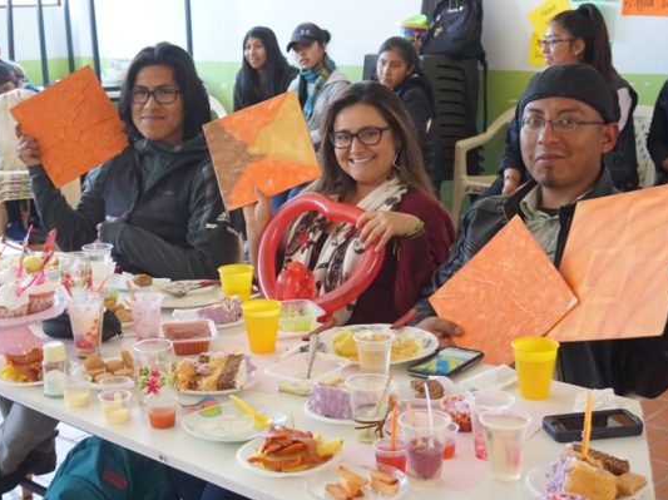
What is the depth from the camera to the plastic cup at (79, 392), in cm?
204.9
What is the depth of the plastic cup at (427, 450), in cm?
165.2
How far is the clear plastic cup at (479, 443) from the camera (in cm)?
180.2
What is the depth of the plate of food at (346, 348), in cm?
223.2
